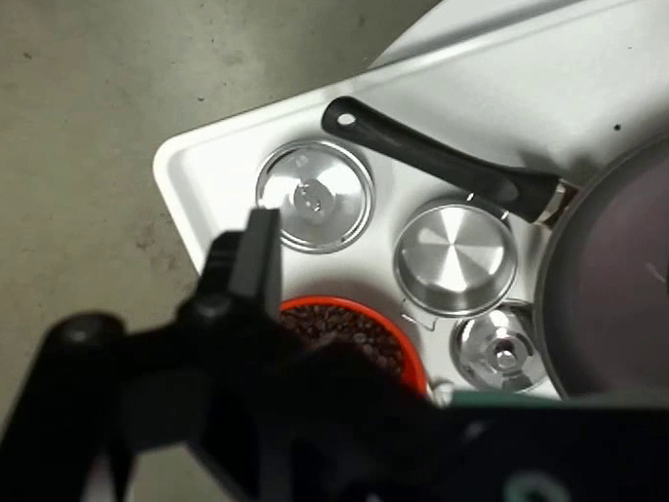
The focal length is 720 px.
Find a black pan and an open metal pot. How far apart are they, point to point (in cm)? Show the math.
Black pan: pixel (620, 220), depth ≈ 57.6 cm
Open metal pot: pixel (457, 258), depth ≈ 59.8 cm
Offset in the image plane ≈ 13.2 cm
Depth offset = 59.8 − 57.6 = 2.2 cm
Total distance = √(offset in the image plane² + depth offset²) = √(13.2² + 2.2²) = 13.4 cm
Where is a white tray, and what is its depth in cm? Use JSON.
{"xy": [552, 34], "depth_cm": 54.8}
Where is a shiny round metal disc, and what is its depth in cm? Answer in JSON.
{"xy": [315, 195], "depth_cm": 58.5}
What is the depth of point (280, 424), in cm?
9.4
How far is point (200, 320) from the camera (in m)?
0.111
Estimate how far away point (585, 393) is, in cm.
58.5
